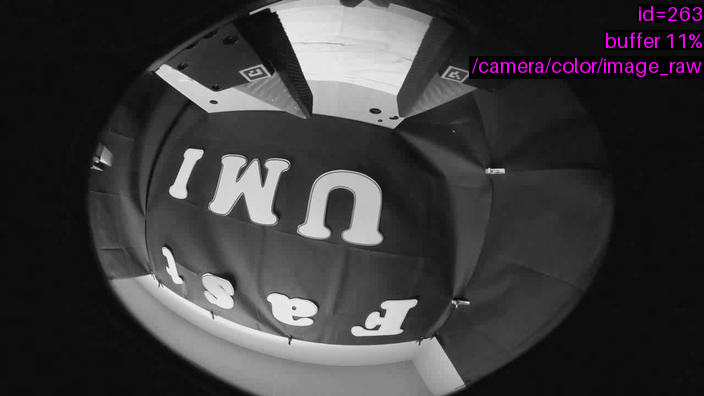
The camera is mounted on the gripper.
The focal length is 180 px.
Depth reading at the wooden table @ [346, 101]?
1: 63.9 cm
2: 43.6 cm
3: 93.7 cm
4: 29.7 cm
1: 63.9 cm
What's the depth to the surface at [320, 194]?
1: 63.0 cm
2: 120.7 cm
1: 63.0 cm
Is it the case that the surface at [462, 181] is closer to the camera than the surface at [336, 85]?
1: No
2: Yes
1: No
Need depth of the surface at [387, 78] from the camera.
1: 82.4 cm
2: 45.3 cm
2: 45.3 cm
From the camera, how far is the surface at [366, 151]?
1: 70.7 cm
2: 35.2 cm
1: 70.7 cm
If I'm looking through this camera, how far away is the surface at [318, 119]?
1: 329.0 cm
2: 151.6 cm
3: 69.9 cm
3: 69.9 cm
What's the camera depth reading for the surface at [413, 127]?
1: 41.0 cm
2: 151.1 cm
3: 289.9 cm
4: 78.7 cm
4: 78.7 cm
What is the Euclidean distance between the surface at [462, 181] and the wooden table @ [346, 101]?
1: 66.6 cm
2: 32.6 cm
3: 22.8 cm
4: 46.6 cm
1: 66.6 cm
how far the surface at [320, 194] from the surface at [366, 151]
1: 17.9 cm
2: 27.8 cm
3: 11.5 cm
2: 27.8 cm
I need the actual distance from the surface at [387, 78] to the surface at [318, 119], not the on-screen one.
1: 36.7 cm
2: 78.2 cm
1: 36.7 cm
